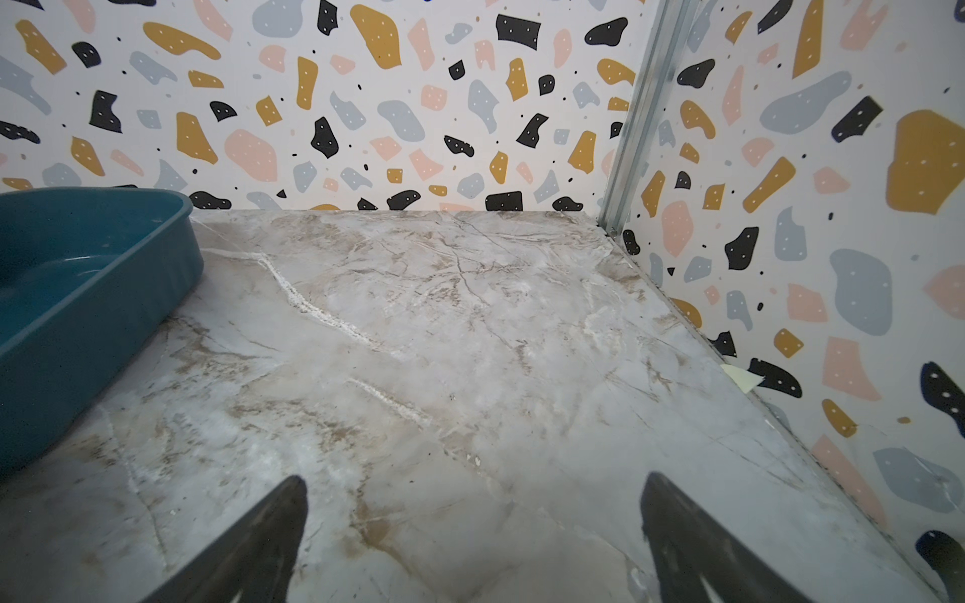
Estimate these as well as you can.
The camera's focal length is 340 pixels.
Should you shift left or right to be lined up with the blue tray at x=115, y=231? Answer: left
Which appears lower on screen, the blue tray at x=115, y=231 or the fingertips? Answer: the fingertips
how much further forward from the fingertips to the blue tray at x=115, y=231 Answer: 24.7 centimetres
